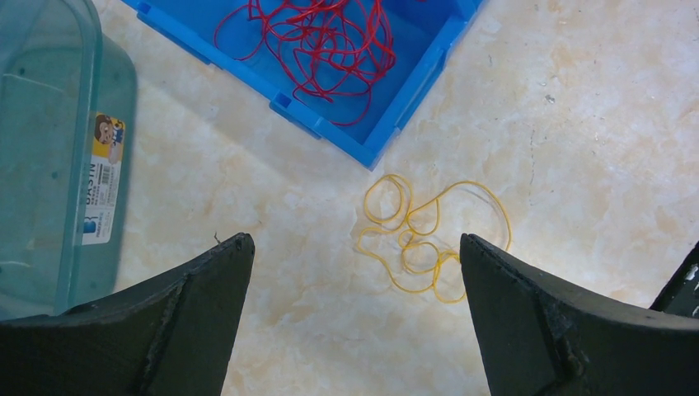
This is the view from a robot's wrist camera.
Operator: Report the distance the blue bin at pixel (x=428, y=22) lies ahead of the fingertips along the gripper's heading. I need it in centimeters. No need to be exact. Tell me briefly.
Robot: I'd say 24 centimeters.
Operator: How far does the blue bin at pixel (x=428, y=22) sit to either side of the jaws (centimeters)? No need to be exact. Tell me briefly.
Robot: 6 centimeters right, approximately.
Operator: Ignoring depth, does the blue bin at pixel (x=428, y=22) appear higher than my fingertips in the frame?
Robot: Yes.
